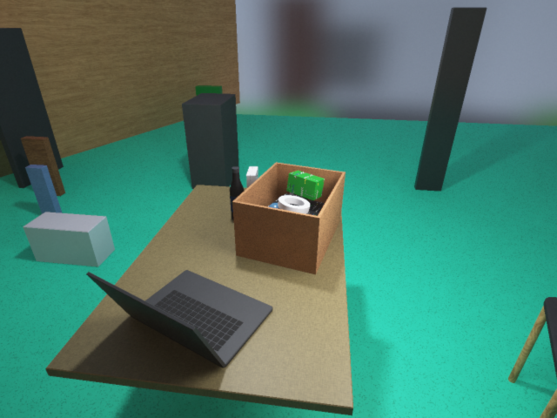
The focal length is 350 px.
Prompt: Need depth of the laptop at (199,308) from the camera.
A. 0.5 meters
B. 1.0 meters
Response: B. 1.0 meters

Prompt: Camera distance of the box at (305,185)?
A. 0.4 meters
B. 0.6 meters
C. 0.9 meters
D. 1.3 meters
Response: D. 1.3 meters

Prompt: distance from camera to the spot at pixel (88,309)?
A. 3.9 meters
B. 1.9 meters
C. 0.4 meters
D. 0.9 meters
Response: B. 1.9 meters

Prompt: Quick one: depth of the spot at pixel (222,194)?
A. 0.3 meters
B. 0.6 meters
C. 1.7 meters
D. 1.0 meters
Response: C. 1.7 meters

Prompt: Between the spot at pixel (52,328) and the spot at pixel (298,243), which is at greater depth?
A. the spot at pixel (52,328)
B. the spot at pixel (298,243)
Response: A. the spot at pixel (52,328)

